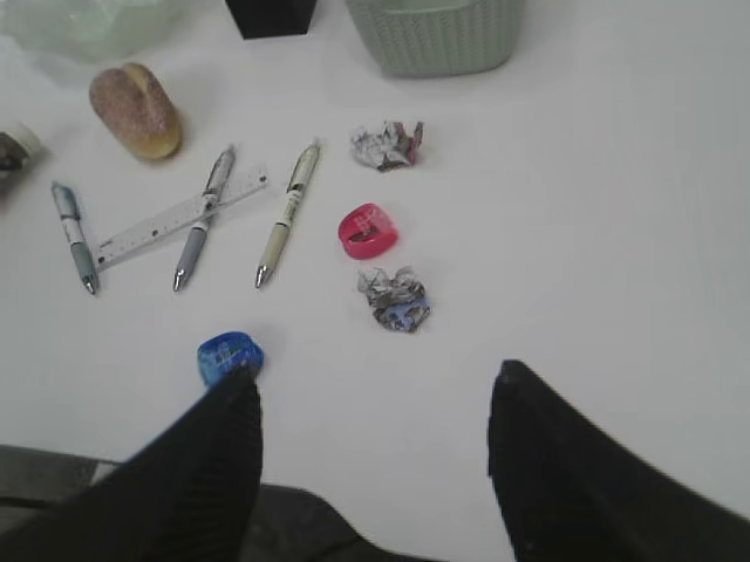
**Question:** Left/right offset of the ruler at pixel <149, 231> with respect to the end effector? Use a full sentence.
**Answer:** With respect to the gripper tips, the lateral displacement of the ruler at pixel <149, 231> is 17.6 cm left.

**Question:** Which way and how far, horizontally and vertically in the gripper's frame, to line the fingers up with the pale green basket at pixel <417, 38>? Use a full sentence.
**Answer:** To line the gripper up with the pale green basket at pixel <417, 38> in its own frame, it should move 4.5 cm right and 4.3 cm up.

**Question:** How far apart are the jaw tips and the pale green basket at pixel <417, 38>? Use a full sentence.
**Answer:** The pale green basket at pixel <417, 38> is located 40.2 cm from the end effector's fingertips.

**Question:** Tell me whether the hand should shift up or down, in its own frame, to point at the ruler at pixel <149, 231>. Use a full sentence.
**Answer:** To aim directly at the ruler at pixel <149, 231>, the end effector must shift, in its own frame, down.

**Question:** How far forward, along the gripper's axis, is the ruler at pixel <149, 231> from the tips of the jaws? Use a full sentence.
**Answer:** Projected onto the approach axis, the distance from the fingertips to the ruler at pixel <149, 231> comes to 34.5 cm.

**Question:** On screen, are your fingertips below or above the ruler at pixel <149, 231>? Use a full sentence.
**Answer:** In the image, the fingertips are below the ruler at pixel <149, 231>.

